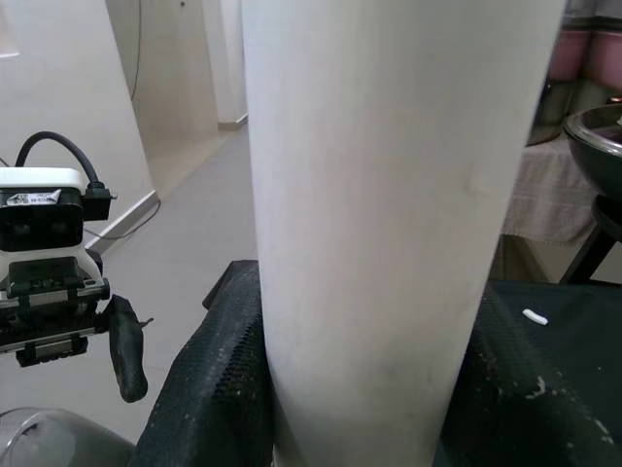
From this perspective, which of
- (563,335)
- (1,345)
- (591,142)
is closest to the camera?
(1,345)

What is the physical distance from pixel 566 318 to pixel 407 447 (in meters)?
0.401

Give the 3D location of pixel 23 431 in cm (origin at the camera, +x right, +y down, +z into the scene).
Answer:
(-24.0, 16.7, 32.8)

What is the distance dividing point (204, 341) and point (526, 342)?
1.99 inches

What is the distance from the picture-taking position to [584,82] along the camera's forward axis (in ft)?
2.747

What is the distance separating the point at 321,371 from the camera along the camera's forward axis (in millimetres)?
58

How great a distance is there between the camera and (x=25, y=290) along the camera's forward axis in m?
0.233

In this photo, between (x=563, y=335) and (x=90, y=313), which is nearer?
(x=90, y=313)

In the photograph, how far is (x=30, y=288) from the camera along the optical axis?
23.4cm

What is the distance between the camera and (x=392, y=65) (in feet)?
0.145

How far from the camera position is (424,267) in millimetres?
52

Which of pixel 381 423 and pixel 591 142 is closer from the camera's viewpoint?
pixel 381 423

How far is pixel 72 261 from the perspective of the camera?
255 mm

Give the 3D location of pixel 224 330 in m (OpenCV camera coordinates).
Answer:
(-0.014, 0.016, 0.063)

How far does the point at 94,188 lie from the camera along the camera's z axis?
0.250 m

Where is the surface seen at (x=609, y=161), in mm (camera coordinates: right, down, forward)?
(438, -101, 573)

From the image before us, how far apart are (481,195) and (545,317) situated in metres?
0.406

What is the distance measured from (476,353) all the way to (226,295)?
43 millimetres

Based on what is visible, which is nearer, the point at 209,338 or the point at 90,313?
the point at 209,338

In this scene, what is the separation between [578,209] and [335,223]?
3.129 feet

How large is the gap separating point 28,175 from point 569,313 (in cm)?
46.8

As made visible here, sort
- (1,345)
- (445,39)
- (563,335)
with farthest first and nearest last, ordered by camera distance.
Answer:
(563,335) > (1,345) > (445,39)

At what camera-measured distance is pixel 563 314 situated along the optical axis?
39.1 centimetres
